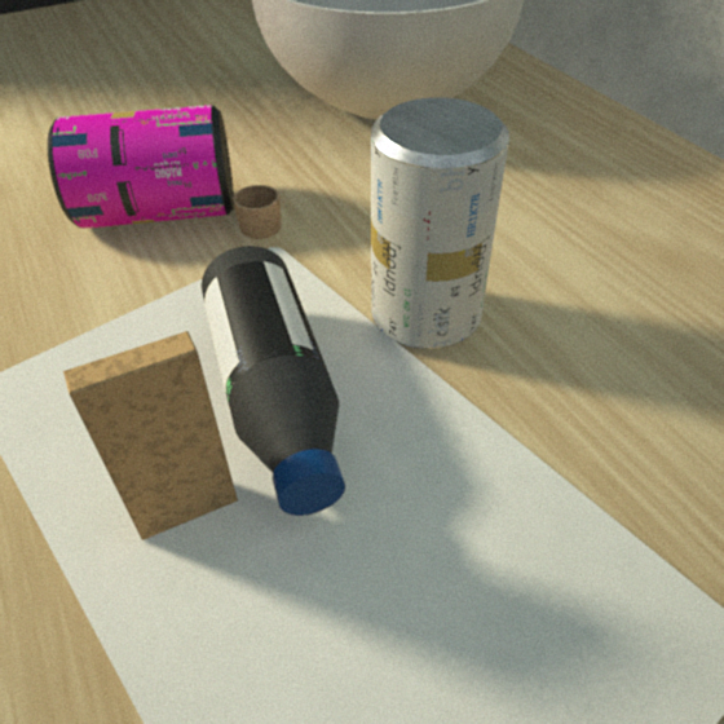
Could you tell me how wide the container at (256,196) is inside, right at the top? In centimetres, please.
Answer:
2.8
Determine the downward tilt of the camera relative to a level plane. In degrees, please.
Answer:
46
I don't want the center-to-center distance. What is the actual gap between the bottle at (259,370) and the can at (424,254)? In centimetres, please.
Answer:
4.2
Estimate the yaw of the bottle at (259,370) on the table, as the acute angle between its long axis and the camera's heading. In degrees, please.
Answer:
17
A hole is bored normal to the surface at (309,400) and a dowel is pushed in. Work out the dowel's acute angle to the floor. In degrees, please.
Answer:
55
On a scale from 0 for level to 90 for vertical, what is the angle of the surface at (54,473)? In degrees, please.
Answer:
0
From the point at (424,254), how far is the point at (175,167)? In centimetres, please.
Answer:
19.5
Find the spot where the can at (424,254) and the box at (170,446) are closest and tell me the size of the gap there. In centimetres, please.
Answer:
12.4
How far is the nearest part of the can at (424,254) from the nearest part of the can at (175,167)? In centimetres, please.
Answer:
12.5
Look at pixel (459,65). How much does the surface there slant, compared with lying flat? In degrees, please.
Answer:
72
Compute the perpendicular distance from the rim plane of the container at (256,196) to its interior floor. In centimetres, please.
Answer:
2.2
